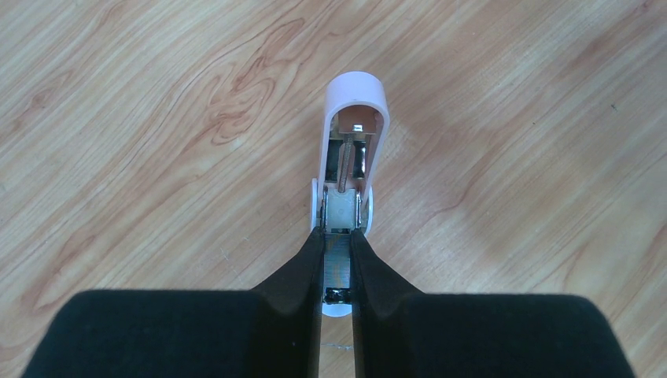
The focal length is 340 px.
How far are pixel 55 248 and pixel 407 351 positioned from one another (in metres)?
0.21

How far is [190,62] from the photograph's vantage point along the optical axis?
0.602 feet

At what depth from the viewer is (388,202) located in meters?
0.18

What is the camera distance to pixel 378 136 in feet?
0.40

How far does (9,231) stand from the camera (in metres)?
0.18

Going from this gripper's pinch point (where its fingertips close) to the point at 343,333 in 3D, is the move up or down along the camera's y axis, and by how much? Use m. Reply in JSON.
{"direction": "down", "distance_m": 0.053}

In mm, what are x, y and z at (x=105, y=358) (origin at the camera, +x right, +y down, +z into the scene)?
(-21, 15, 30)

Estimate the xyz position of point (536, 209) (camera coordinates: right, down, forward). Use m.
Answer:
(0.102, 0.009, 0.175)

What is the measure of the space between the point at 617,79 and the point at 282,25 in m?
0.18

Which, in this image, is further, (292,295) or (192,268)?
(192,268)

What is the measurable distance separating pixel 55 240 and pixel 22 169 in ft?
0.14

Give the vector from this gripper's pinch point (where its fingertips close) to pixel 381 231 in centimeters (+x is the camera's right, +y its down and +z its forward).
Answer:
(2.3, 0.1, 2.6)

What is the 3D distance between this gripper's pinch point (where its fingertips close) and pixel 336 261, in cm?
1.6

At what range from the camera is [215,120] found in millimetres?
181

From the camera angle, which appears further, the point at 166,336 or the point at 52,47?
the point at 52,47

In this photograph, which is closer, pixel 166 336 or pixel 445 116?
pixel 166 336

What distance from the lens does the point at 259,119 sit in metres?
0.18

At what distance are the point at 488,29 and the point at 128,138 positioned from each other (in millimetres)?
203

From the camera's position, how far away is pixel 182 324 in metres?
0.03

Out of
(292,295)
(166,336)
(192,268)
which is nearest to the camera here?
(166,336)

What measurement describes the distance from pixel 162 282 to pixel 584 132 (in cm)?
23.5

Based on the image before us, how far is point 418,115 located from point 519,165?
0.193ft

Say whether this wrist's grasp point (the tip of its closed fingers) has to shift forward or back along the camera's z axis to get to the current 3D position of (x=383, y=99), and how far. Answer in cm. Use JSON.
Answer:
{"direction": "back", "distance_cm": 3.7}

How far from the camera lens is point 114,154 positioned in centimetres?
18.0

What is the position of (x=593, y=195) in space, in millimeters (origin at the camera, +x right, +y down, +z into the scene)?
(132, 2, 175)

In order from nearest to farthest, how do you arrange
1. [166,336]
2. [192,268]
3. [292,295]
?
[166,336]
[292,295]
[192,268]

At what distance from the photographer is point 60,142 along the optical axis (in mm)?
181
